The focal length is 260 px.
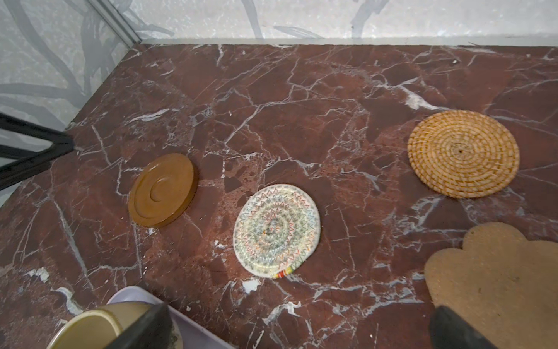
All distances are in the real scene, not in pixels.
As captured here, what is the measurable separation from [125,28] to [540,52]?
32.90 inches

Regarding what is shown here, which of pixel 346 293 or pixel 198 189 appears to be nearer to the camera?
pixel 346 293

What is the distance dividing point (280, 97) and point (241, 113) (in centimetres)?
6.9

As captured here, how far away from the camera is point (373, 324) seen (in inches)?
9.46

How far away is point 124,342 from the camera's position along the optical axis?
0.257 ft

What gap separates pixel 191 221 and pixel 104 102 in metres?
0.399

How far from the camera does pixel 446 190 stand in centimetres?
26.4

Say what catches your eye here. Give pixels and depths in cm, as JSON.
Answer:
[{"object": "paw coaster", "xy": [513, 303], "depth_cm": 20.6}, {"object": "beige cup", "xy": [75, 344], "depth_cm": 24.8}]

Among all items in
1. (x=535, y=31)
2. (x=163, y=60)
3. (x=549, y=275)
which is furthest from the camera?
(x=163, y=60)

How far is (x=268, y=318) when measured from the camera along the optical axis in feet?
0.903

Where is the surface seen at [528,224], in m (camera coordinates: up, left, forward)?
(-0.044, -0.234, 0.231)

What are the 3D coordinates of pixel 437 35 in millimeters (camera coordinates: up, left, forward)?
(203, -249, 388)

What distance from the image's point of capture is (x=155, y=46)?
0.634 meters

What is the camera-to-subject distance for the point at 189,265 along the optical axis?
33.5 centimetres

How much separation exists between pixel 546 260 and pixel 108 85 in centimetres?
78.3

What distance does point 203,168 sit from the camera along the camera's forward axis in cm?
40.2

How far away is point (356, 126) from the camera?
1.127 feet

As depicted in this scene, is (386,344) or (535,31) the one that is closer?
(386,344)
